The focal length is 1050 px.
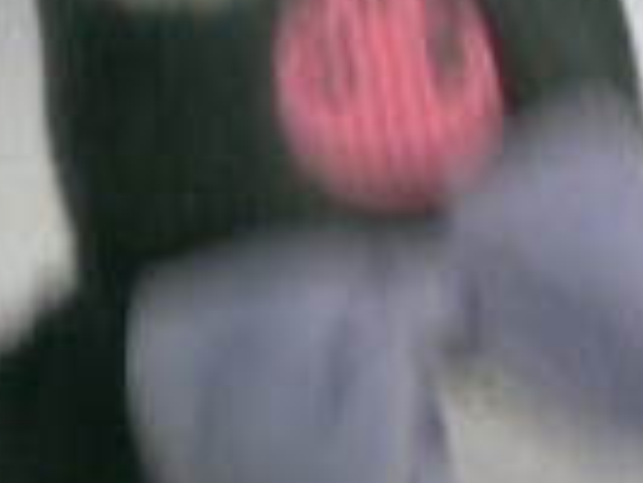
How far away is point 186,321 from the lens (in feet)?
0.277

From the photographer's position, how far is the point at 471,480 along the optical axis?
236mm

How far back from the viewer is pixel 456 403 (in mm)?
248

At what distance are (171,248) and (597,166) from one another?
3.4 cm

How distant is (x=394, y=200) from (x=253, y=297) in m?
0.013

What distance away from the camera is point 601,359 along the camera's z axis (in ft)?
0.272

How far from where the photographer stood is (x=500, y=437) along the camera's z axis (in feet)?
0.796

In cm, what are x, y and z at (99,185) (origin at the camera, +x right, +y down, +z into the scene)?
(-1.9, -0.5, 8.9)

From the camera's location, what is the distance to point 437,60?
0.083 metres

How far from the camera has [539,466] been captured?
0.784 ft

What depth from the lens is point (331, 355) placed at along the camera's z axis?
0.262ft

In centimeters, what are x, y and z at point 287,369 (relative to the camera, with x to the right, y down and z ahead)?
(-0.3, 1.0, 8.0)

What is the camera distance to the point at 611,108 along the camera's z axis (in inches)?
3.34

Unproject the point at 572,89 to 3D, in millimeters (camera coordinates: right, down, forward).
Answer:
(20, -12, 84)
